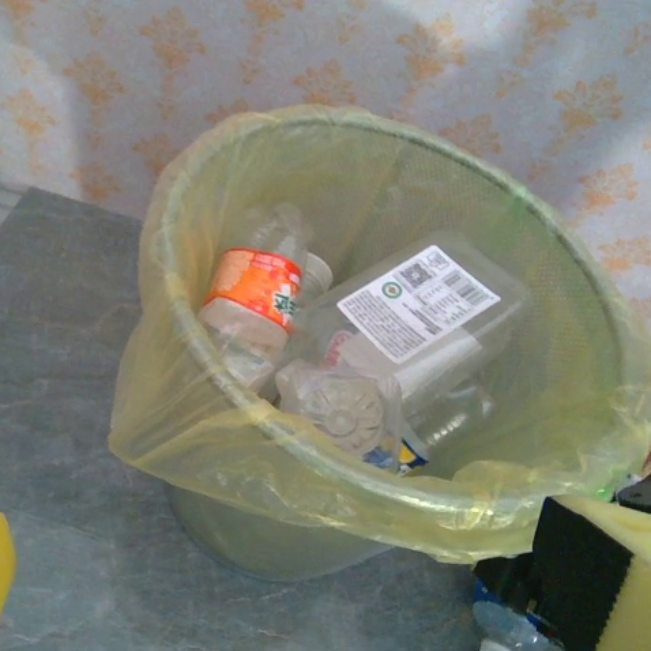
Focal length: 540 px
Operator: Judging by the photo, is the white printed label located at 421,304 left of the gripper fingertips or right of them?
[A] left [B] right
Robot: [B] right
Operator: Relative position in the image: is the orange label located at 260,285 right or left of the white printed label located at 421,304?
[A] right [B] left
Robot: [B] left
